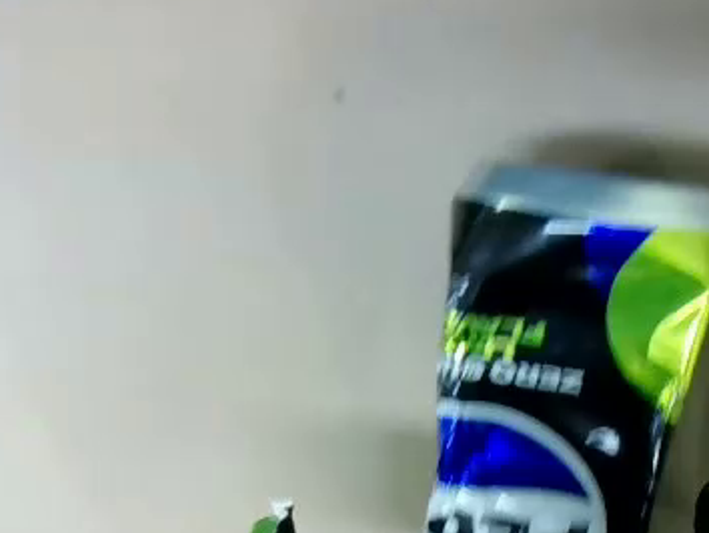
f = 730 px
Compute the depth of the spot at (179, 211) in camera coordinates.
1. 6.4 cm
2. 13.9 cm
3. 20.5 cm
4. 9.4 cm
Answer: 3. 20.5 cm
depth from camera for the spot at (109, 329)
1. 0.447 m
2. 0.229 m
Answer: 2. 0.229 m
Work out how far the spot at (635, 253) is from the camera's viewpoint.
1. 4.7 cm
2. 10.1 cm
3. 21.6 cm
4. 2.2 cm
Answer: 2. 10.1 cm
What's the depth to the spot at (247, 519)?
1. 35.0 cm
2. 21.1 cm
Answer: 2. 21.1 cm
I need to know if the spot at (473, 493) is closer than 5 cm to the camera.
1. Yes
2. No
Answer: 2. No
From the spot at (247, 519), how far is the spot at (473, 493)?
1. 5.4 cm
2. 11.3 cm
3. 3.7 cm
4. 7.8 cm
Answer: 2. 11.3 cm
